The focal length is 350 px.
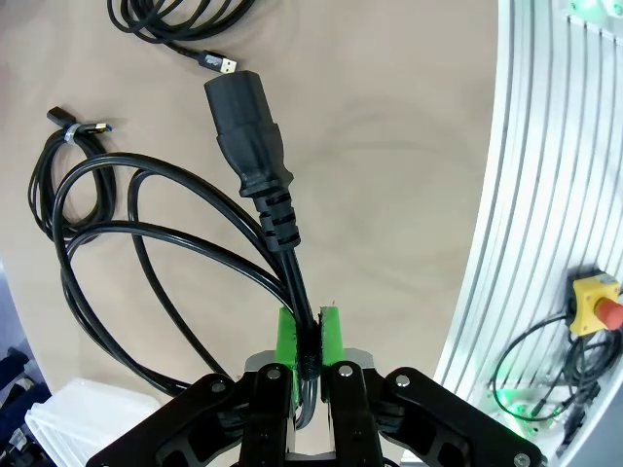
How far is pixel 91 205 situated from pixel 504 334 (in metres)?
0.591

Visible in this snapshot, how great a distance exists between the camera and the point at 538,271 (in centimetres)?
44.1

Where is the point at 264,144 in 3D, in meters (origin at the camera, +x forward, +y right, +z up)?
(0.108, -0.014, 0.030)

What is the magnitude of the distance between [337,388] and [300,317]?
44 millimetres

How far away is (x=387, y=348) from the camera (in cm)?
33.8

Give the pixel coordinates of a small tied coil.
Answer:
(63, 170)

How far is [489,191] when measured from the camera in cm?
41.2

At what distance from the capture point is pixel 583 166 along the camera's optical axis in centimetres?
37.7

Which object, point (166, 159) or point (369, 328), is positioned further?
point (369, 328)

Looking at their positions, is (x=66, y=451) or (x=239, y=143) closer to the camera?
(x=239, y=143)

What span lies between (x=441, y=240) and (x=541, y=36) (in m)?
0.319

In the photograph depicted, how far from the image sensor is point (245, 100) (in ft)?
0.339

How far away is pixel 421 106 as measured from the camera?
25.3 cm

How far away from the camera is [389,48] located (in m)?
0.240

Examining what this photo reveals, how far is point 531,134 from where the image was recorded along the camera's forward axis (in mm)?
376

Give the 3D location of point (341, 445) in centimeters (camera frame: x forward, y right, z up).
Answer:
(7.4, 0.8, -4.9)

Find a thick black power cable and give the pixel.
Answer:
[140,249]

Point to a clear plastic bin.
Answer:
[89, 419]

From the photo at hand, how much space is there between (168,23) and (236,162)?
23.6cm

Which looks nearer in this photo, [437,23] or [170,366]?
[437,23]
